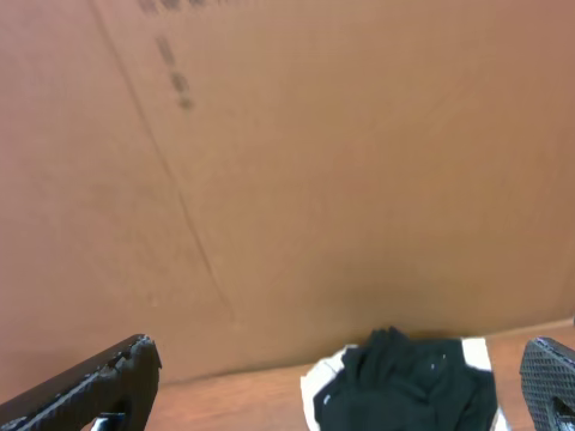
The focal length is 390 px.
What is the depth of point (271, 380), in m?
0.743
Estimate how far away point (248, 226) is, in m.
0.548
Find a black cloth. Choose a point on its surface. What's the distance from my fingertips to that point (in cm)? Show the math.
Where the fingertips would meet: pixel (338, 356), depth: about 9.5 cm
Black cloth: pixel (405, 388), depth: about 55.7 cm
Ahead = object depth - fingertip depth = 55.7 - 9.5 = 46.2 cm
Right of the fingertips: about 9.6 cm
Down from the fingertips: about 21.7 cm
Distance = sqrt(ahead^2 + right^2 + down^2) = sqrt(46.2^2 + 9.6^2 + 21.7^2) = 51.9 cm
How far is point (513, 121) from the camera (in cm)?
50.8
